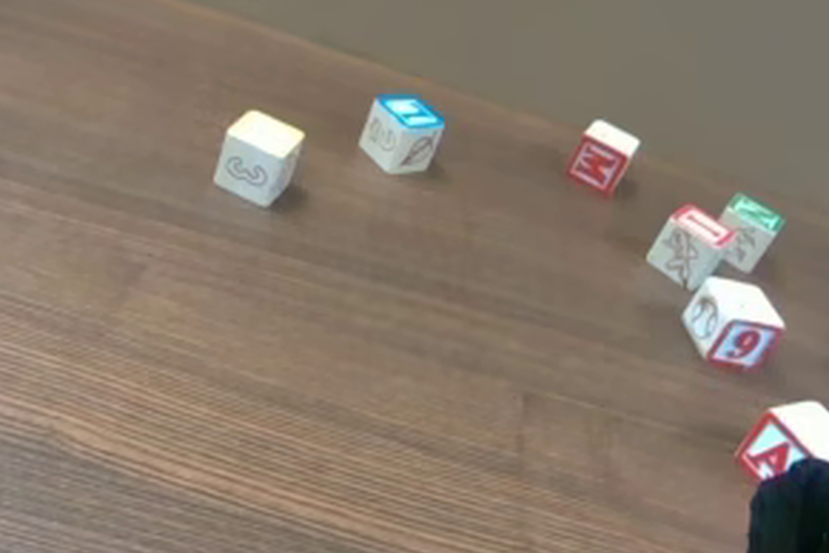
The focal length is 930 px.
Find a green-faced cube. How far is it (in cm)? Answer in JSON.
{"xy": [759, 223], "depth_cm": 51.8}
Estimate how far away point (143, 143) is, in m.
0.46
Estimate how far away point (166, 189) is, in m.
0.43
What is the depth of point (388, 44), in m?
0.62
